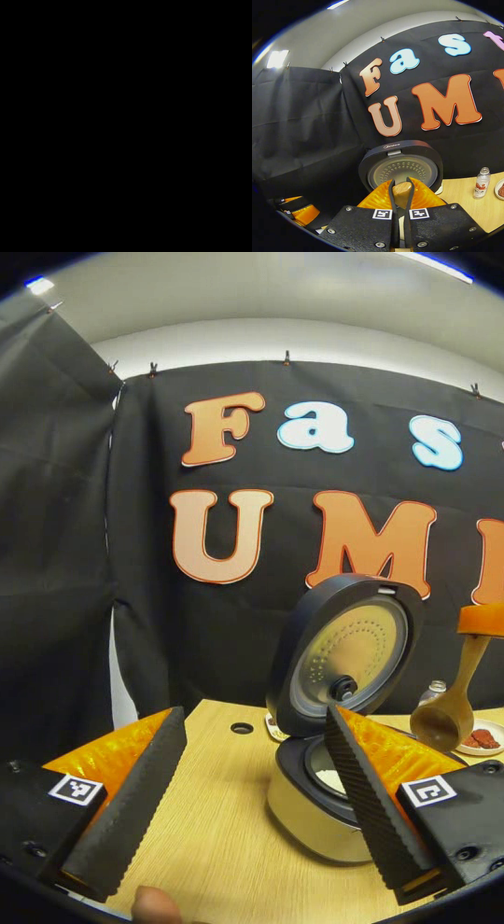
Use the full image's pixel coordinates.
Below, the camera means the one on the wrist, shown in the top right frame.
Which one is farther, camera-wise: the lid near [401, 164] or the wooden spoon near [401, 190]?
the lid
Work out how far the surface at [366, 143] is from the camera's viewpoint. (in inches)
41.1 inches
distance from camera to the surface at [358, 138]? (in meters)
1.058 meters
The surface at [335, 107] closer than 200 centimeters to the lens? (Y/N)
Y
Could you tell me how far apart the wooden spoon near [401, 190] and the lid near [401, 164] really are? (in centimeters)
13.4 centimeters
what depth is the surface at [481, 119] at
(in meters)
0.393 meters
